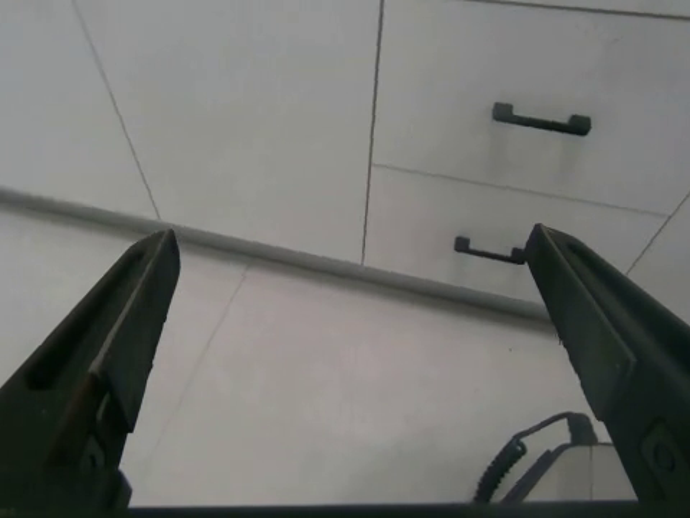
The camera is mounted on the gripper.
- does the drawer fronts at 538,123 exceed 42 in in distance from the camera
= No.
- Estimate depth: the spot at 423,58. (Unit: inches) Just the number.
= 21
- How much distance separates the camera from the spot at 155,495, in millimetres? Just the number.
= 665
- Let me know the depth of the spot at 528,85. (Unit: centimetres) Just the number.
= 53
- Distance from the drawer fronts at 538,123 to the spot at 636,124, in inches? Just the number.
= 4
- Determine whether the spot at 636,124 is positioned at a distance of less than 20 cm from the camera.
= No.
